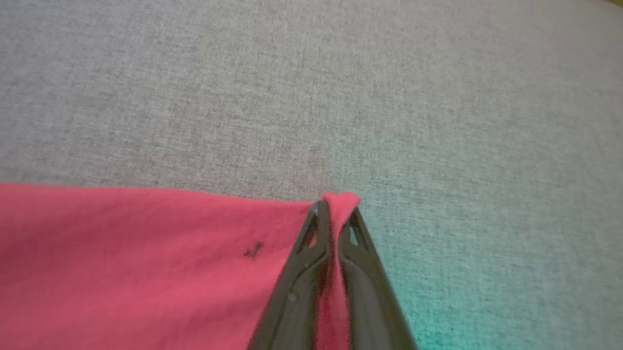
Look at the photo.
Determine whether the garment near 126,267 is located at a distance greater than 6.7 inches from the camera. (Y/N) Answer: N
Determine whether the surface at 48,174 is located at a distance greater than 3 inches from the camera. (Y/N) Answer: Y
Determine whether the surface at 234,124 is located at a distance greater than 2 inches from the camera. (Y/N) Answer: Y
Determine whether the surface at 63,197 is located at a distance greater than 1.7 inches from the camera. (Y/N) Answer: Y
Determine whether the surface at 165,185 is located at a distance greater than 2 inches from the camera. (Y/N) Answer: Y
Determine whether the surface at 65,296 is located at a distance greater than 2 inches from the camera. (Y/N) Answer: Y
